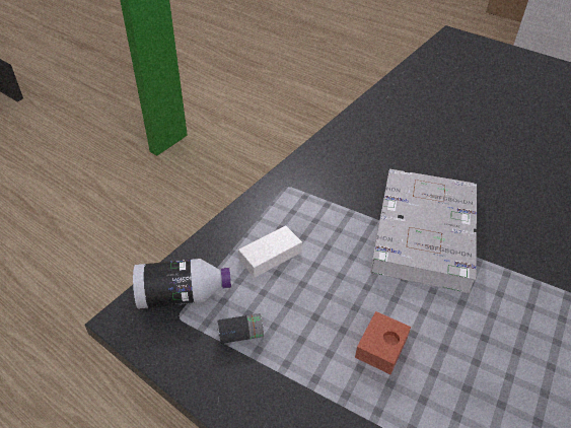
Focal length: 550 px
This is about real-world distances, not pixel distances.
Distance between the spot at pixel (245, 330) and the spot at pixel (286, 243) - 6.8 inches
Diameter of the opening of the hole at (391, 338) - 0.9 inches
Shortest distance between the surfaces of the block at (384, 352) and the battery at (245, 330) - 5.0 inches
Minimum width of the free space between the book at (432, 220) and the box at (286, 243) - 4.4 inches
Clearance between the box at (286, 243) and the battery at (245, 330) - 3.2 inches
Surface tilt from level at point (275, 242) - 0 degrees
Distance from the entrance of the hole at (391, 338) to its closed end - 0.3 inches
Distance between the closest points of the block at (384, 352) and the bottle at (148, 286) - 7.9 inches
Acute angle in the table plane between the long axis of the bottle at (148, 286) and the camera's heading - 81 degrees
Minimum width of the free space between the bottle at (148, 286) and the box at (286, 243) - 1.4 inches
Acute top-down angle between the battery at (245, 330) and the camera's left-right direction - 12 degrees
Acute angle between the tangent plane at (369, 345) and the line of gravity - 89 degrees
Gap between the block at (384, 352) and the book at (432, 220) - 3.6 inches
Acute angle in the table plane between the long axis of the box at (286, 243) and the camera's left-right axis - 36 degrees
